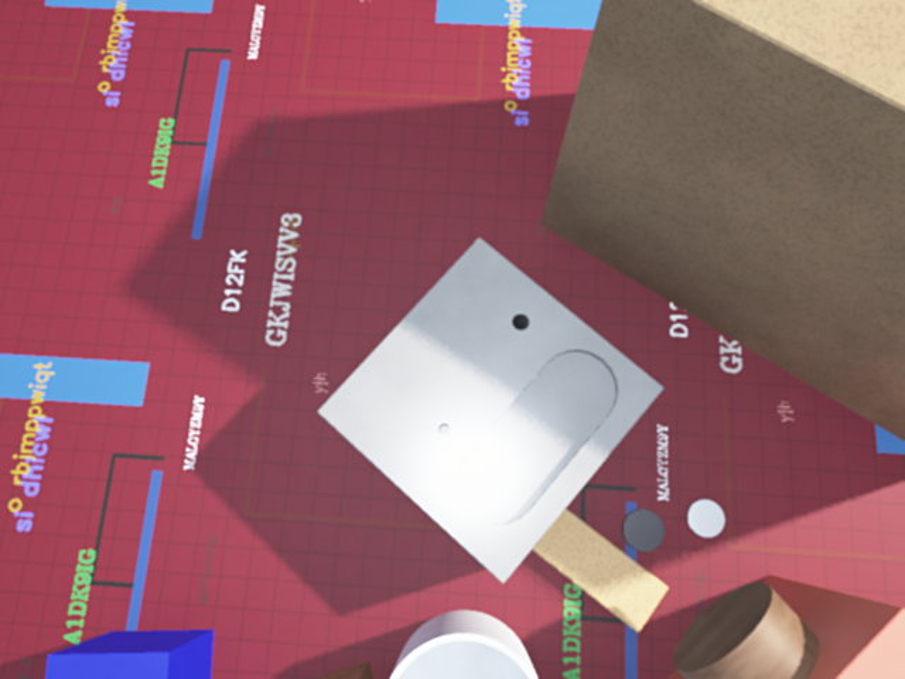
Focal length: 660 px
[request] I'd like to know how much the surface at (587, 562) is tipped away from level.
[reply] 0 degrees
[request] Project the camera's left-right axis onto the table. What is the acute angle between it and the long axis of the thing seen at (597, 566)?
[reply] 38 degrees
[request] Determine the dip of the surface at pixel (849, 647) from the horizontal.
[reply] 90 degrees
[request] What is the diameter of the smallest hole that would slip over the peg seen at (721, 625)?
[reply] 5.2 cm
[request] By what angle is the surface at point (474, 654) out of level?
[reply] 0 degrees
